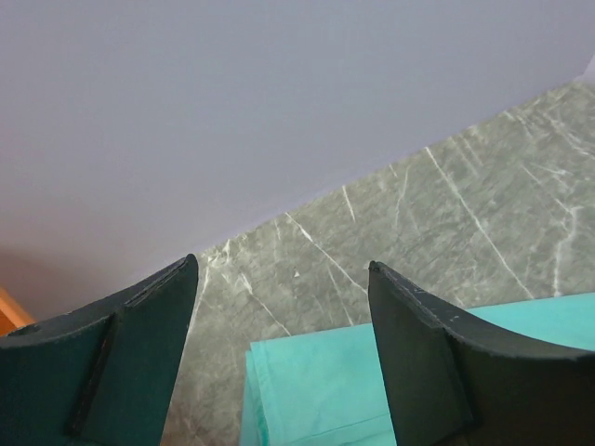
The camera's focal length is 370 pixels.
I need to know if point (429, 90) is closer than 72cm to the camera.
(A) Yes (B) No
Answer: (A)
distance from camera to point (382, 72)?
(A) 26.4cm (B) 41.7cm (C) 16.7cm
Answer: (B)
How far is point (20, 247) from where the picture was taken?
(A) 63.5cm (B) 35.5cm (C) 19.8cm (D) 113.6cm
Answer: (B)
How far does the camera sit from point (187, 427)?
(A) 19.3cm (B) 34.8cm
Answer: (B)
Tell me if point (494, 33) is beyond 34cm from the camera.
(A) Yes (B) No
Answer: (A)
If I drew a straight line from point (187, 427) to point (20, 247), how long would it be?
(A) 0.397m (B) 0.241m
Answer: (B)
